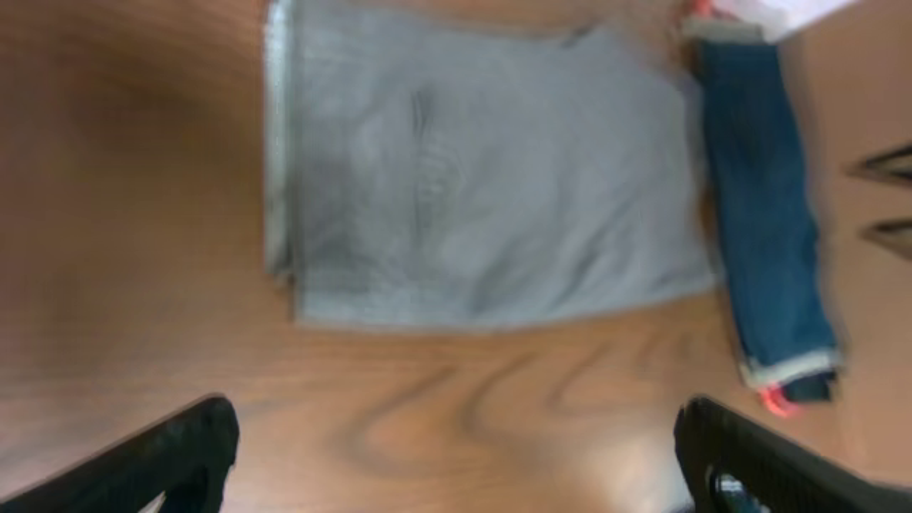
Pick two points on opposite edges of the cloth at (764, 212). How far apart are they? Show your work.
Physical size ≈ 51.4 cm
Opposite edges: (734, 44), (794, 380)
Size in the image = √((794 - 734)² + (380 - 44)²) = 341 px
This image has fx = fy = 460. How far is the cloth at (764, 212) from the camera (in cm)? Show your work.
Depth = focal length × physical size / size in the image = 460 × 51.4 / 341 = 69.3 cm
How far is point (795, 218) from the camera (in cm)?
73.2
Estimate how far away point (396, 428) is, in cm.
32.5
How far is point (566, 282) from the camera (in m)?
0.456
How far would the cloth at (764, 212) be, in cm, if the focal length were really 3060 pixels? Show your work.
Depth = focal length × physical size / size in the image = 3060 × 51.4 / 341 = 461.2 cm
